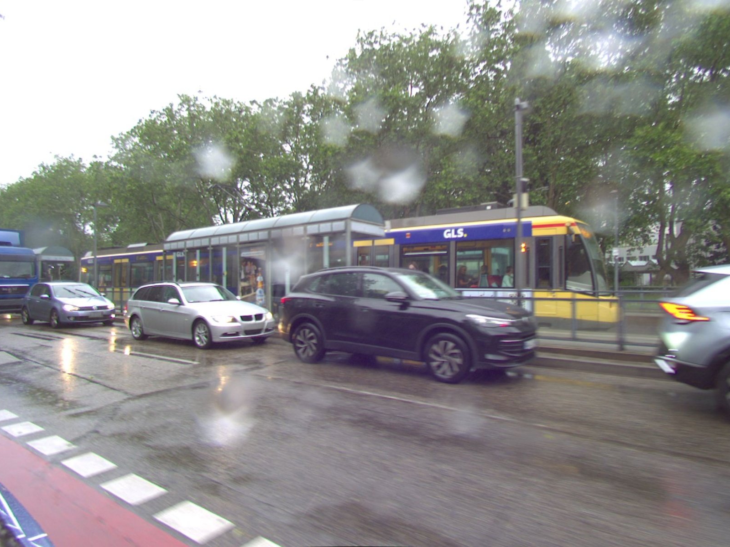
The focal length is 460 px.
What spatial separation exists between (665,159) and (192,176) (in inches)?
1379

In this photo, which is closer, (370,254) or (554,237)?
(554,237)

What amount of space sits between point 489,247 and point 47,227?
256 ft

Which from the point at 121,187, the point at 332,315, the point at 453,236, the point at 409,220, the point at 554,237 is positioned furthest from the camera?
the point at 121,187

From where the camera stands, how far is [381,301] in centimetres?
688

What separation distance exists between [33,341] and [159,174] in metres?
41.6

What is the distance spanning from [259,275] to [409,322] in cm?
722

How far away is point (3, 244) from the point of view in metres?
20.3

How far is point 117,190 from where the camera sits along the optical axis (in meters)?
45.7

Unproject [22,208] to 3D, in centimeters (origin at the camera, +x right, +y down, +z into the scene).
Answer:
(-5275, -969, 6968)

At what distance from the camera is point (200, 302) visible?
11.4 meters

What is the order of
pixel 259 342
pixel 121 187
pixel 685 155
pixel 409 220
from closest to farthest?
pixel 259 342 → pixel 409 220 → pixel 685 155 → pixel 121 187

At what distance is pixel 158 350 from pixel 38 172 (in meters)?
75.1

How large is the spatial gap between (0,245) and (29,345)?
1272 cm

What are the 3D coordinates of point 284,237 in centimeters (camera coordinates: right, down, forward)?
(-216, -95, 1222)

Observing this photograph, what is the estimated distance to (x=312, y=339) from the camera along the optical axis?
7.80m

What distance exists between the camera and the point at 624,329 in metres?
7.47

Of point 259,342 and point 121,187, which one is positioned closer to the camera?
point 259,342

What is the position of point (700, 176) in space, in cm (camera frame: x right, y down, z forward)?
(1666, -469, 2277)

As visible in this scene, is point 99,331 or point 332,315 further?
point 99,331

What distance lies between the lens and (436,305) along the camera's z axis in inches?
262

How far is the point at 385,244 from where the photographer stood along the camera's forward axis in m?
13.7

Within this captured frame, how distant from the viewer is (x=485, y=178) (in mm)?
28702
